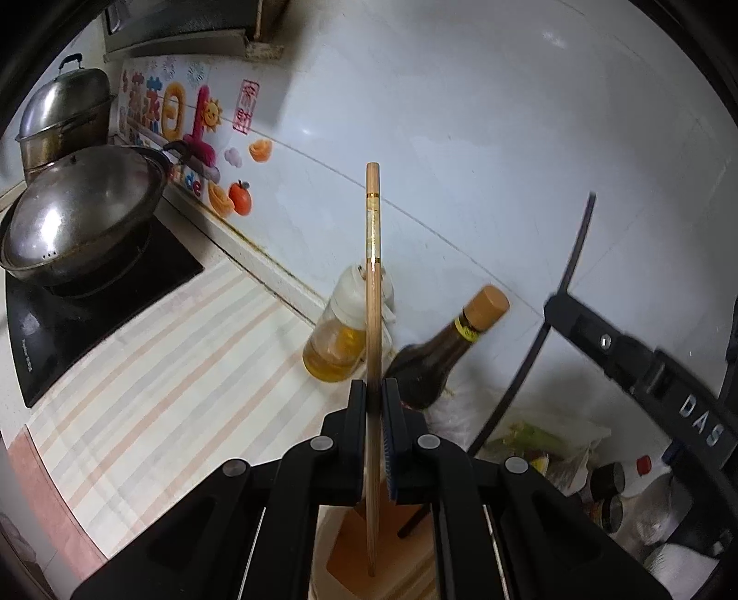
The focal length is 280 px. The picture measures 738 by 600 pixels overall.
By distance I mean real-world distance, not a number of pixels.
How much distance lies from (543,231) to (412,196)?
13.9 cm

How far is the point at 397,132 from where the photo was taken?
9.49 inches

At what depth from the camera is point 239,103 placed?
0.291 m

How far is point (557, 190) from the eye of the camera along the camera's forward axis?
19.9cm

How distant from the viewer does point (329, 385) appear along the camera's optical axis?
387 millimetres

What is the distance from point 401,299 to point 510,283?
137mm

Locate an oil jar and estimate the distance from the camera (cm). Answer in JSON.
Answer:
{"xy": [342, 333], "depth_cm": 32.4}

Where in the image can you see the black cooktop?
[106,296]

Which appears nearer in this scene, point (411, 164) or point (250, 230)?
point (411, 164)

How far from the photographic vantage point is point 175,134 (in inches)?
14.91

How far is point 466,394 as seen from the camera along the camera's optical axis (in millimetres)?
375

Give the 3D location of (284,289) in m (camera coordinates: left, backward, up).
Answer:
(0.139, -0.435, 0.037)

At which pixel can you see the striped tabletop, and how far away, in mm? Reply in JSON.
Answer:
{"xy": [152, 369], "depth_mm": 285}

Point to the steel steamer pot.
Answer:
[65,116]

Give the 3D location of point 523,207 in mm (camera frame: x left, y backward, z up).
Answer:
(-143, -226, 99)

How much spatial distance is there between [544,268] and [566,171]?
0.102 m

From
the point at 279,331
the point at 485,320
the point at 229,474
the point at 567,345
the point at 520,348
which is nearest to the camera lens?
the point at 229,474

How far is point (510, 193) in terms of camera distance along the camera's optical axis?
0.225 metres

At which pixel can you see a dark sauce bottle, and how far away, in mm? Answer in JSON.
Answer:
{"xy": [443, 356], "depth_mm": 292}

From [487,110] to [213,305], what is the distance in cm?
43.5

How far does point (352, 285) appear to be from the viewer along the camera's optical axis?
11.24 inches

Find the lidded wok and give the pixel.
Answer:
(79, 213)

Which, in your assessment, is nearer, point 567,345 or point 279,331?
point 567,345
